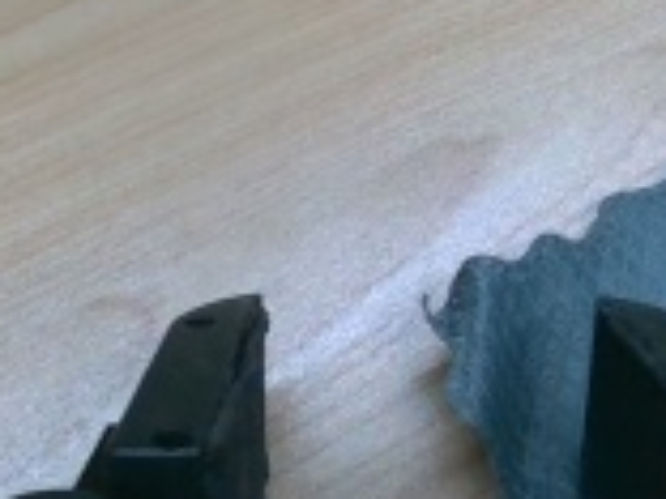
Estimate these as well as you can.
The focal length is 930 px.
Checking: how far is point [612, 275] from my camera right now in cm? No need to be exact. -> 12 centimeters
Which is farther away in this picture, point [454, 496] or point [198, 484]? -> point [454, 496]
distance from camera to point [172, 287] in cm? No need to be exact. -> 12 centimeters
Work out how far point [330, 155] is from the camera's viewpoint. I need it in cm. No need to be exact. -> 13 centimeters
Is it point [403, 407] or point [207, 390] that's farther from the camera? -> point [403, 407]
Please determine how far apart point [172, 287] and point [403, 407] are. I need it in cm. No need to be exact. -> 3 centimeters
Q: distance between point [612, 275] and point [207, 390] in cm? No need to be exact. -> 6 centimeters
